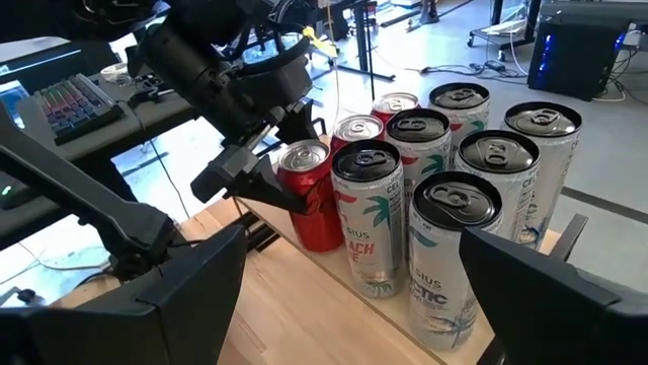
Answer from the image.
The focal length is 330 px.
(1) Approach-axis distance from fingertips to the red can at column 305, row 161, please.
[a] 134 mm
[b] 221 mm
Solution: [b]
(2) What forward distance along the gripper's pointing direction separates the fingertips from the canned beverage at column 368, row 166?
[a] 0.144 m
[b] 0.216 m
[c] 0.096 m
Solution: [a]
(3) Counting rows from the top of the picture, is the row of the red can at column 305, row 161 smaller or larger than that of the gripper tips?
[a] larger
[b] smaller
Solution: [b]
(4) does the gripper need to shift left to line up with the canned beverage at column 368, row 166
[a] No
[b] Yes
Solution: [a]
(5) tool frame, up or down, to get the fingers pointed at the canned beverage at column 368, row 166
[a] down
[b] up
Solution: [a]
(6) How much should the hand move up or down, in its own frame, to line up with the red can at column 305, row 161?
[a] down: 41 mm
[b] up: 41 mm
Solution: [a]
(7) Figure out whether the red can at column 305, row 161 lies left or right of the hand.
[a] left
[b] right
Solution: [a]
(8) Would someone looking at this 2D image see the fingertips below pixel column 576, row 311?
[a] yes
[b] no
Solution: [b]
